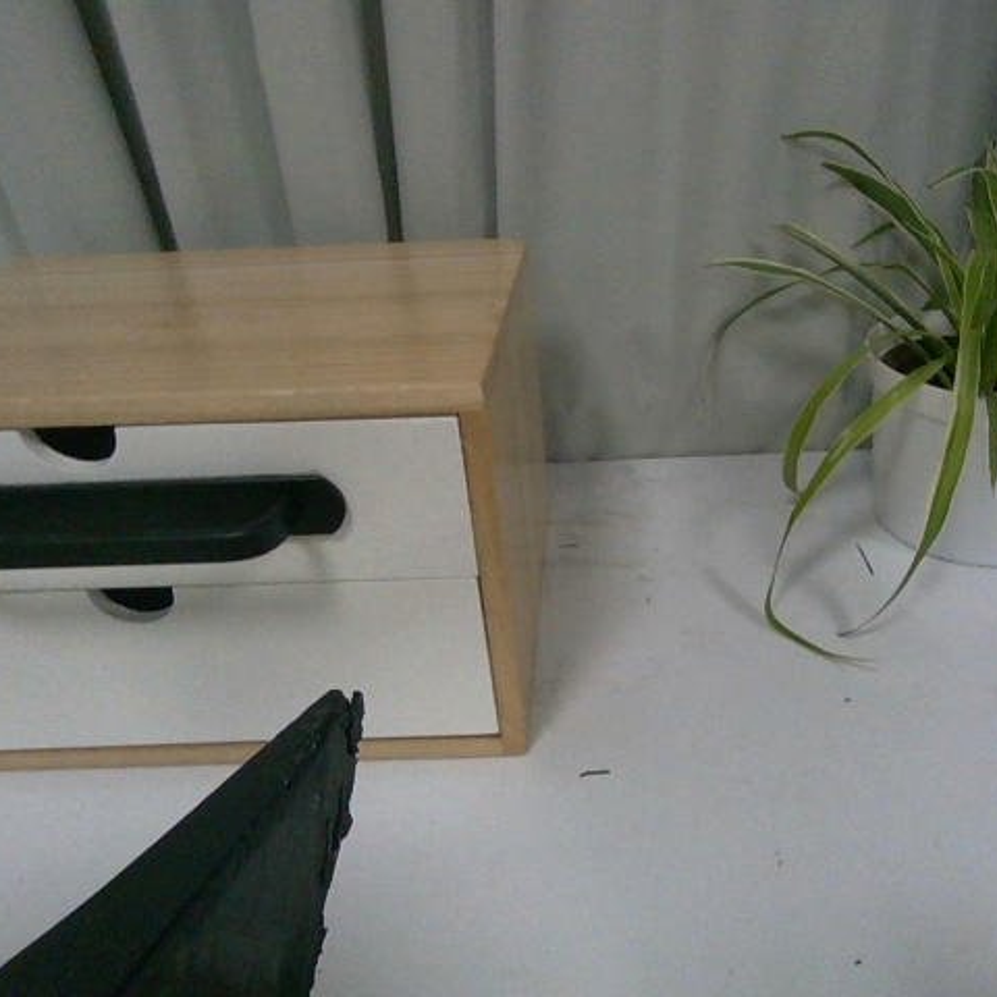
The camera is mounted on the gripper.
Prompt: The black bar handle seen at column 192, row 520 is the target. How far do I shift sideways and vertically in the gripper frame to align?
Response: It's 16.5 cm to the left and 9.5 cm down in the gripper's frame.

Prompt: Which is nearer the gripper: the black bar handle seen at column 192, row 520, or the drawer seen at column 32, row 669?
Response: Closer one's the black bar handle.

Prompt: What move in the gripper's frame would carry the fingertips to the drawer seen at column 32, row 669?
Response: In gripper coordinates, the offset from the fingertips to the drawer seen at column 32, row 669 is 27.2 cm to the left, 18.9 cm down and 21.9 cm forward.

